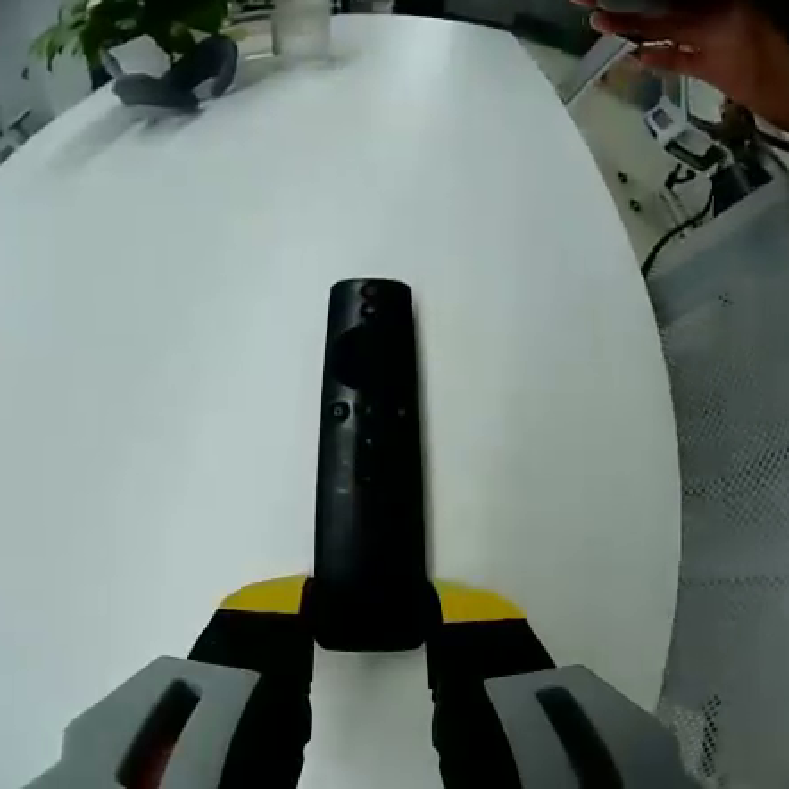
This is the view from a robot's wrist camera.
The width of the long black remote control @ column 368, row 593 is 3 cm.
